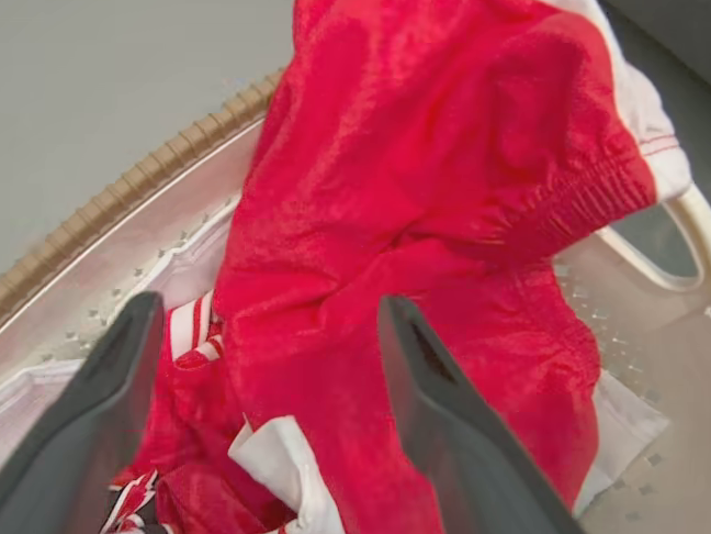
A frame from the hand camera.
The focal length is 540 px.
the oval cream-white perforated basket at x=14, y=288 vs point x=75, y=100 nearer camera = The oval cream-white perforated basket at x=14, y=288.
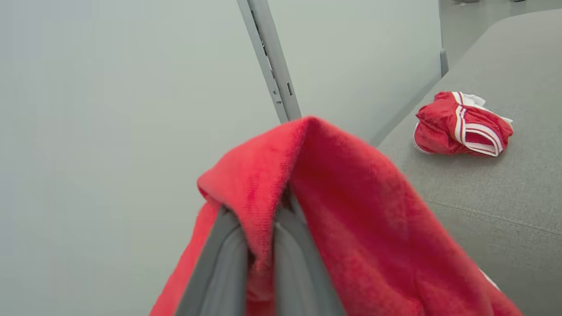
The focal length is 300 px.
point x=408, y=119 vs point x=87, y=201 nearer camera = Point x=87, y=201.
